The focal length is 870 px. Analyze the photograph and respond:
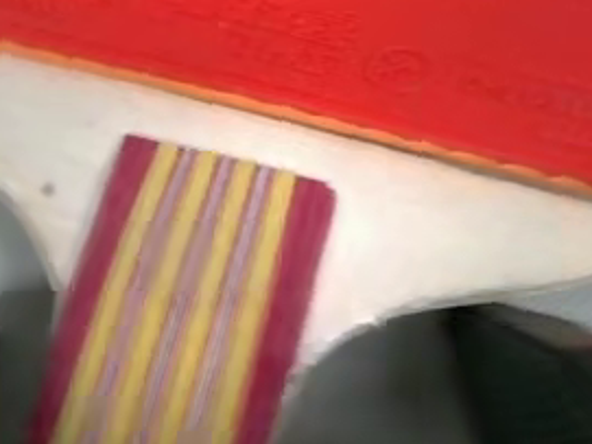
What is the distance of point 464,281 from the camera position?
9.7 cm

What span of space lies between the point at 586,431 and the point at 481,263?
2.3 cm

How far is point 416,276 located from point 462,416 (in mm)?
23

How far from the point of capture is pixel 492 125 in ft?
0.333

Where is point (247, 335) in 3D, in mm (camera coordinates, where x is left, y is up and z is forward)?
(5, -11, 87)

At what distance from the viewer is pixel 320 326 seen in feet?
0.299

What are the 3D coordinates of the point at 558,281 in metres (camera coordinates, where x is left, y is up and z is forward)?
(-0.027, -0.006, 0.097)

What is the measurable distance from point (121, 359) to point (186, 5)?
43mm

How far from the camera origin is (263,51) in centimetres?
10.0

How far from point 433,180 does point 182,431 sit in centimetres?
4.0

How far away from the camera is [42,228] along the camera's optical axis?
0.092 meters

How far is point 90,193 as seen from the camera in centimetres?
9.4

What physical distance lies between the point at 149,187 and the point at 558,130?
0.046 metres

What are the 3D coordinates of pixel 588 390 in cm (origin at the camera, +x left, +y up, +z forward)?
(-2.5, -1.5, 8.0)

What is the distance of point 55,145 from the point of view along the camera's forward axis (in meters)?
0.095

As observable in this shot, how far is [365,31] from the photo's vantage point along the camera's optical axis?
102mm

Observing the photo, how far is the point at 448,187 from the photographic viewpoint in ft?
0.327
